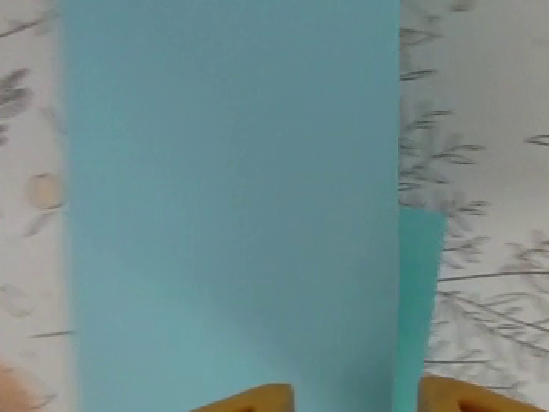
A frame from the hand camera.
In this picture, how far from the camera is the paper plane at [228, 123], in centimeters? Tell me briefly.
In this image, the depth of the paper plane at [228, 123] is roughly 14.5 cm.
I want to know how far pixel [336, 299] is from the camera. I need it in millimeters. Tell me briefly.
The z-distance from the camera to pixel [336, 299] is 146 mm.
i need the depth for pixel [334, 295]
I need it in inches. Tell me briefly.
Seen from the camera, pixel [334, 295] lies at a depth of 5.8 in.
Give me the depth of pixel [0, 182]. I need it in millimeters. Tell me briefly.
Pixel [0, 182] sits 169 mm from the camera.
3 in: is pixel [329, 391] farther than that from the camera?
yep
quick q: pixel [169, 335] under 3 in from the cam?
nope
